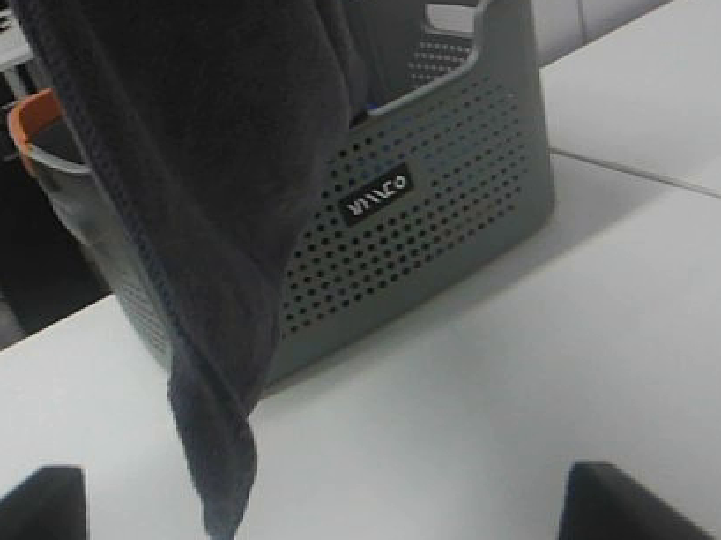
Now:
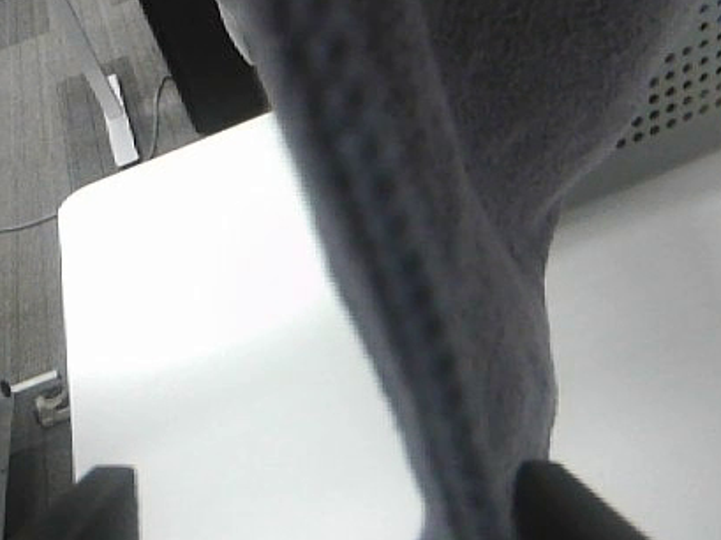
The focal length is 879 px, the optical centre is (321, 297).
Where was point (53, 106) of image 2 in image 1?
out of view
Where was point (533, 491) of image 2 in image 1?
on the gripper
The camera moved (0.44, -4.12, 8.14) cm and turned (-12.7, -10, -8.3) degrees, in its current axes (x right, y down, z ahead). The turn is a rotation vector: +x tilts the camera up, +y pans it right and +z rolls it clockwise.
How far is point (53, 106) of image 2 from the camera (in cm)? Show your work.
In image 1: out of view, so can't triangulate
Estimated depth ≈ 226.3 cm
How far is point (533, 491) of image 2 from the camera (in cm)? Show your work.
In image 1: it moves with the camera, so can't triangulate
Estimated depth ≈ 11.0 cm
